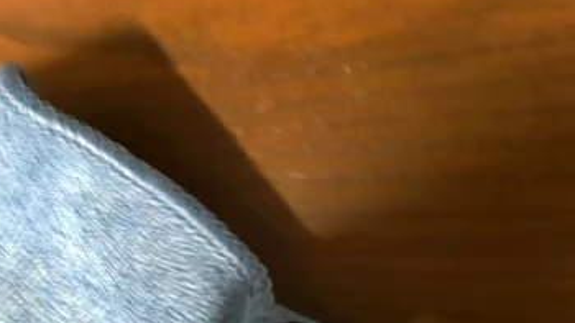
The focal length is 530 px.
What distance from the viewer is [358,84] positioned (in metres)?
0.11

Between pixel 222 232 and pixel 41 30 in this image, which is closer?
pixel 222 232

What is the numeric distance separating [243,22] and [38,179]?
57mm

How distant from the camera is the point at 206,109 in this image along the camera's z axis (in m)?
0.12

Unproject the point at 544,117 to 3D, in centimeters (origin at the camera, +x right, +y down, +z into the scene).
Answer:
(4.3, -0.7, 9.5)

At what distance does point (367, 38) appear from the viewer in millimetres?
107

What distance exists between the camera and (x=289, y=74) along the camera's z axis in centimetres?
11.2

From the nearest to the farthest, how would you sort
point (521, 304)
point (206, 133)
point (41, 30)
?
point (521, 304) → point (206, 133) → point (41, 30)

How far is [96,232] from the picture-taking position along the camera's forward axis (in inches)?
4.34

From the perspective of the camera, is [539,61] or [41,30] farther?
[41,30]

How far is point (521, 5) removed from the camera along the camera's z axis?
0.321ft

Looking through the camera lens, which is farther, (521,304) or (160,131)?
(160,131)

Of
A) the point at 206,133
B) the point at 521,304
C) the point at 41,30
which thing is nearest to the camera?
the point at 521,304

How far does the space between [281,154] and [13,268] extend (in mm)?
69

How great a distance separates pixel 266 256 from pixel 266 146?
23mm

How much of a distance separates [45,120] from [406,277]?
0.08 meters

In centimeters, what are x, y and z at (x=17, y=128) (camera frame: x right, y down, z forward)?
(-6.0, -0.7, 11.3)

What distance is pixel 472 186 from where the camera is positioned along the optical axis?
9.8 cm

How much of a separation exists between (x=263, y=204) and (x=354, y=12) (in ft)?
0.14

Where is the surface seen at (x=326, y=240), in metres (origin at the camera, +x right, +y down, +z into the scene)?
(0.007, 0.016, 0.107)

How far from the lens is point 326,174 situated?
0.11 meters

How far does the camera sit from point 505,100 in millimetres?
98
